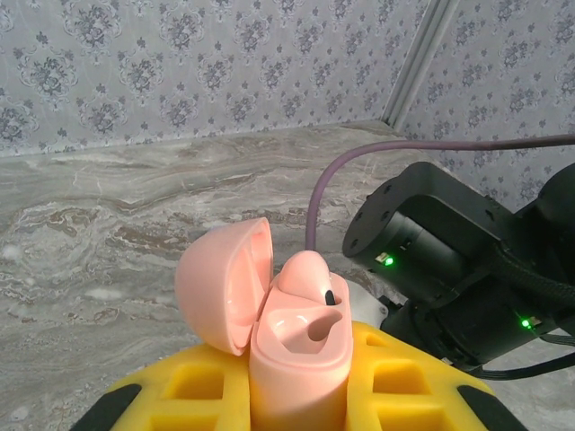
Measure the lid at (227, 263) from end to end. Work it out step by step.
True size ≈ 2.5 cm
Edges: (201, 337), (243, 221)
Size in the image = √((243 - 201)² + (337 - 221)²) = 123 px
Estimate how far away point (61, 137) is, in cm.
49.9
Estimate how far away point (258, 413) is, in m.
0.065
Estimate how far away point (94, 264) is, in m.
0.375
